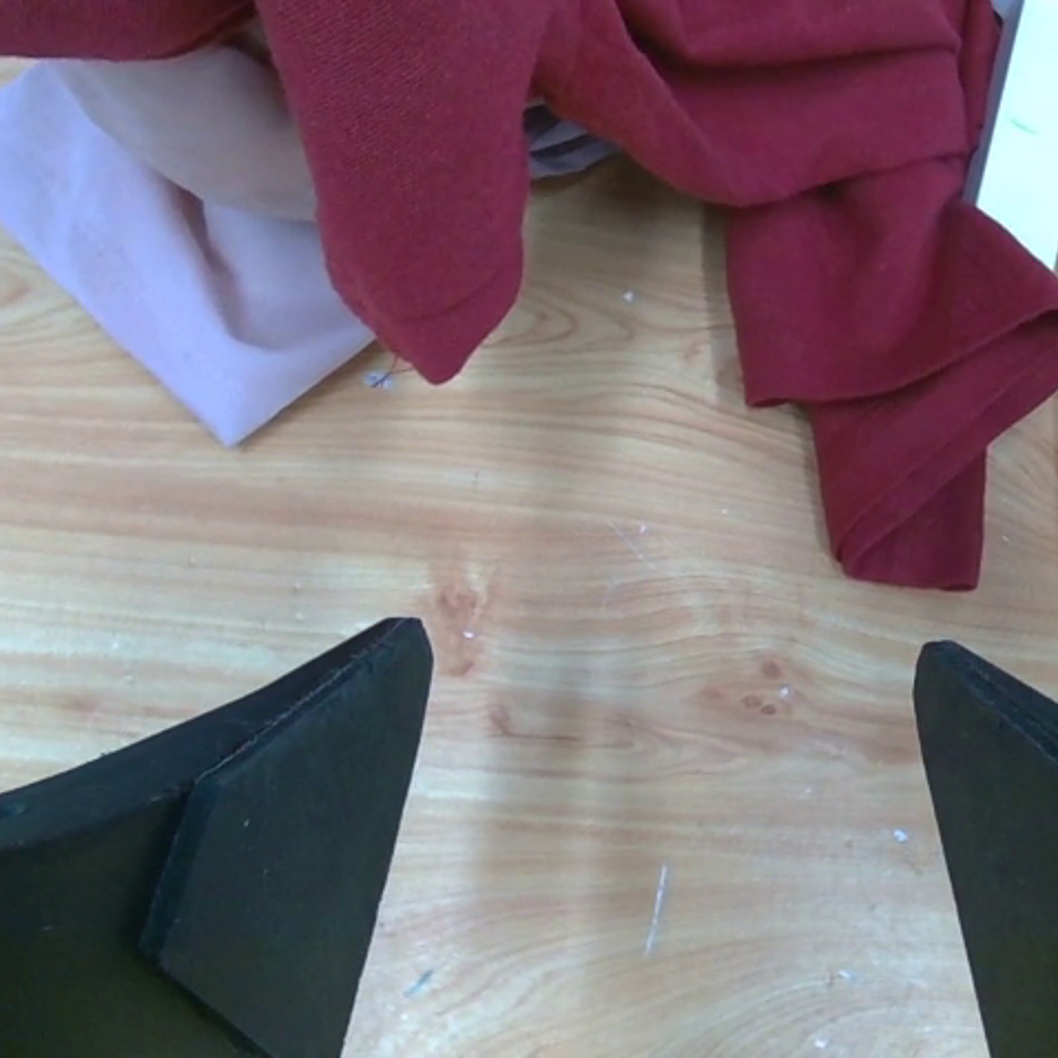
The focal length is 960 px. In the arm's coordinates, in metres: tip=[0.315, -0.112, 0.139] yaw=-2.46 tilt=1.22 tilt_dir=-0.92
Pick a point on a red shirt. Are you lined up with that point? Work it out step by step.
Red shirt: at (873, 328)
Spot straight below the gripper: (631, 753)
Gap right in the picture ~ 0.067 m
Gap up in the picture ~ 0.124 m
Picture right, in the arm's axes = (cos(yaw), sin(yaw)) = (cos(-2.46), sin(-2.46)) = (-0.777, -0.630)
Picture up, in the arm's axes = (-sin(yaw), cos(yaw)) = (0.630, -0.777)
Move = gap right * picture right + gap up * picture up = 0.067 * (-0.777, -0.630) + 0.124 * (0.630, -0.777) = (0.026, -0.139) m
New position = tip + move = (0.315, -0.112) + (0.026, -0.139) = (0.341, -0.251) m
Distance to move = sqrt(0.026**2 + (-0.139)**2) = 0.141 m
Lined up (within 0.02 m)? 0.141 >= 0.02, so no
